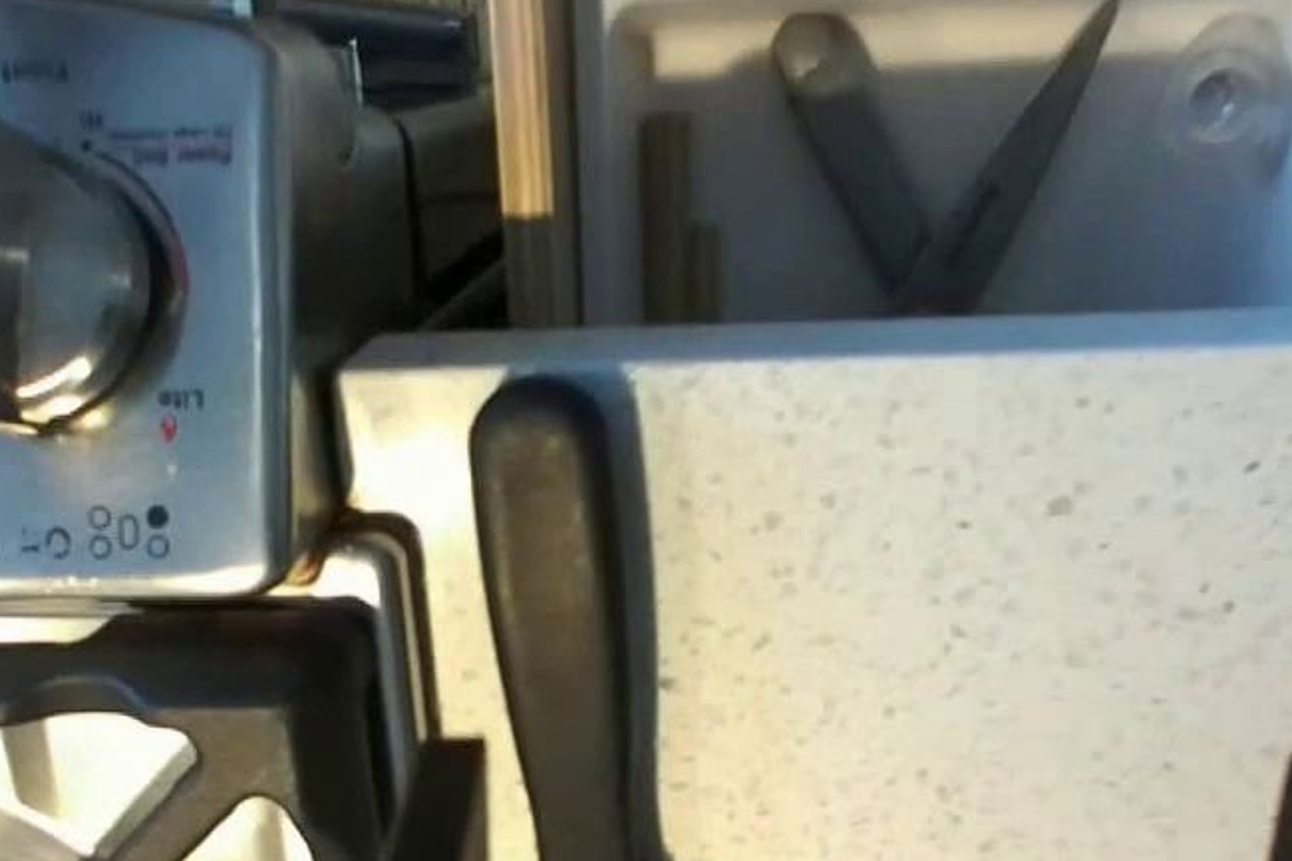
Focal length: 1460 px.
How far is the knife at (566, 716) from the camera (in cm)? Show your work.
Real size ≈ 2.7 cm
Opposite edges: (512, 723), (638, 708)
Apparent size = √((638 − 512)² + (723 − 708)²) = 127 px
Depth = focal length × real size / apparent size = 1460 × 2.7 / 127 = 31.0 cm
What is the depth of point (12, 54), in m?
0.278
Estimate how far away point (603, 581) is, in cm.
29.1
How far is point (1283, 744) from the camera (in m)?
0.306
